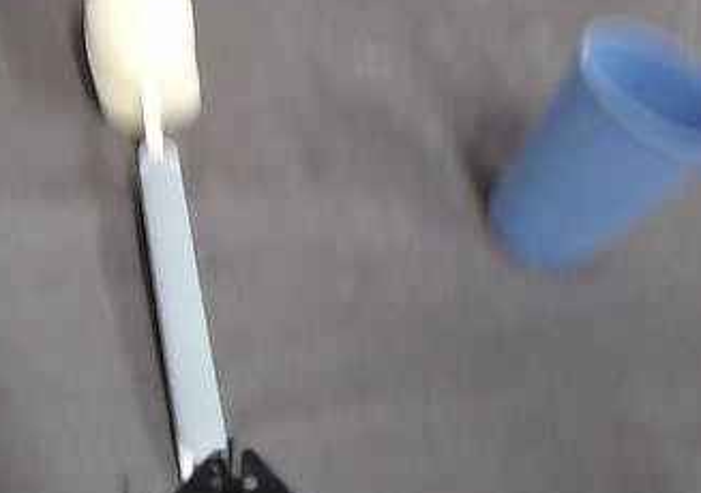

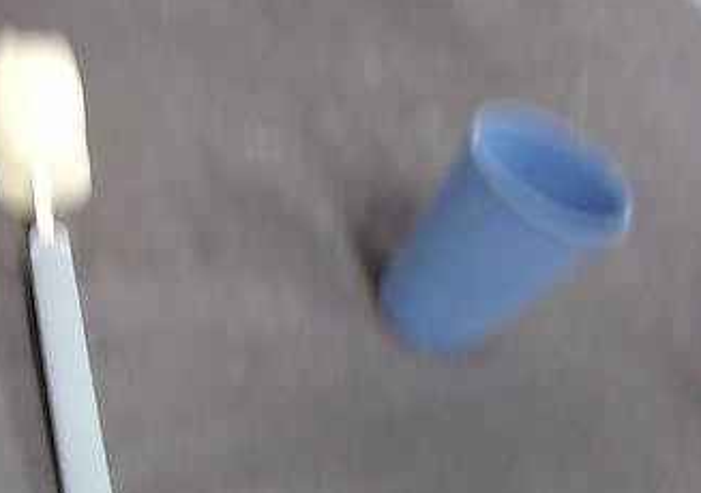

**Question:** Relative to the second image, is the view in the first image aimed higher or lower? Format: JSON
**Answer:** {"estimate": "lower"}

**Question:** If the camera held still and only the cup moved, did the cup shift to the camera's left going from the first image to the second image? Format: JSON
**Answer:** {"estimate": "yes"}

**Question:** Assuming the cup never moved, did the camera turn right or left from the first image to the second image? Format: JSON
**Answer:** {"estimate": "right"}

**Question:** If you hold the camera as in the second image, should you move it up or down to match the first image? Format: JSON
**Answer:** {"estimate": "down"}

